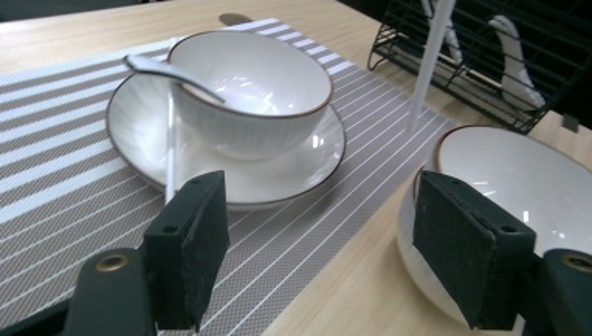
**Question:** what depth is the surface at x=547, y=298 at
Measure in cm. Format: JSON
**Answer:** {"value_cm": 6.0}

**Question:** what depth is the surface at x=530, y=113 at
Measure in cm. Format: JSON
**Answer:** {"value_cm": 38.1}

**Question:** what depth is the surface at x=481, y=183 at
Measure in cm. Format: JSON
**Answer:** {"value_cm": 22.5}

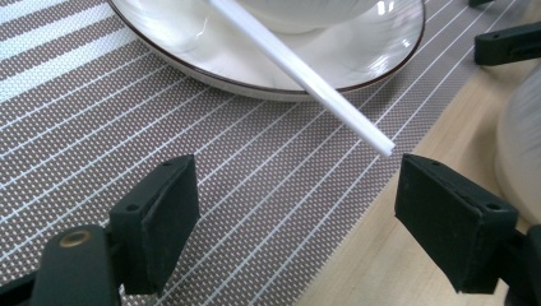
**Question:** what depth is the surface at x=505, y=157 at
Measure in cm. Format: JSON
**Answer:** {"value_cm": 13.3}

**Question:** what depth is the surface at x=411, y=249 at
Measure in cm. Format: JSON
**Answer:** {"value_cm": 13.0}

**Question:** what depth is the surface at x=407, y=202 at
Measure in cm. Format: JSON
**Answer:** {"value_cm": 9.0}

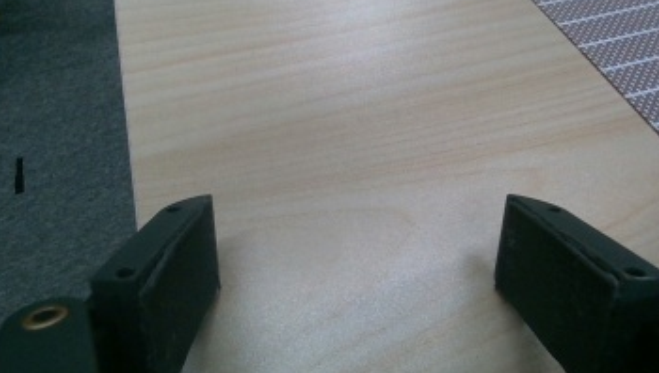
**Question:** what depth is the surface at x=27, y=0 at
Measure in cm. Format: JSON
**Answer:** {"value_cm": 121.3}

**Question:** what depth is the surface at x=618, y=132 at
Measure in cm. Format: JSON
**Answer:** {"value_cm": 13.1}

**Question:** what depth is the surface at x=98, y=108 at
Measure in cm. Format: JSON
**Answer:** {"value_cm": 100.4}

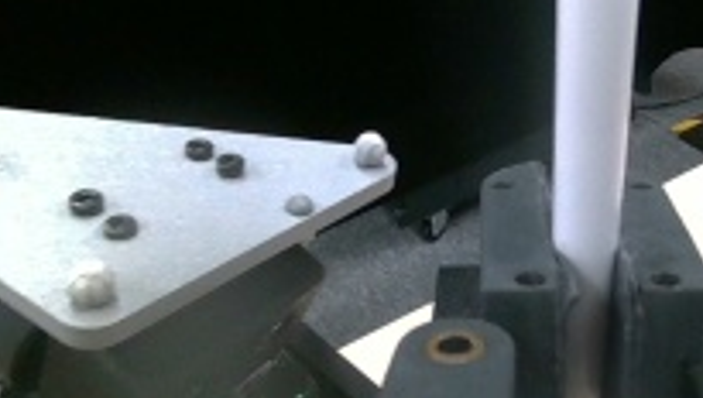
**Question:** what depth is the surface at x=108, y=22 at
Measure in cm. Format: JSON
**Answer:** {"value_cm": 110.8}

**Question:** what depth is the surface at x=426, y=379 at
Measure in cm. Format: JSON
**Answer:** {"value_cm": 6.6}

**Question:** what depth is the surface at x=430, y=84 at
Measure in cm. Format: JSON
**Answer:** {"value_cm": 136.9}

